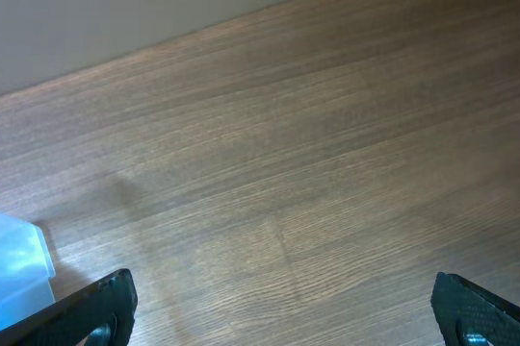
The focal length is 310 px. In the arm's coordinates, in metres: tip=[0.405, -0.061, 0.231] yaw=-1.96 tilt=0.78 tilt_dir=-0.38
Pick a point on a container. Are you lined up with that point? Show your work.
Container: pixel (15, 264)
Where the gripper would land, going straight down: (292, 285)
Error right in the picture ≈ -0.276 m
Error up in the picture ≈ 0.016 m
Picture right, in the arm's axes = (cos(yaw), sin(yaw)) = (cos(-1.96), sin(-1.96)) = (-0.379, -0.925)
Picture up, in the arm's axes = (-sin(yaw), cos(yaw)) = (0.925, -0.379)
Move = error right * picture right + error up * picture up = -0.276 * (-0.379, -0.925) + 0.016 * (0.925, -0.379) = (0.119, 0.249) m
Target = tip + move = (0.405, -0.061) + (0.119, 0.249) = (0.524, 0.188) m
Distance to move = sqrt(0.119^2 + 0.249^2) = 0.276 m
Lined up (within 0.02 m)? 0.276 >= 0.02, so no
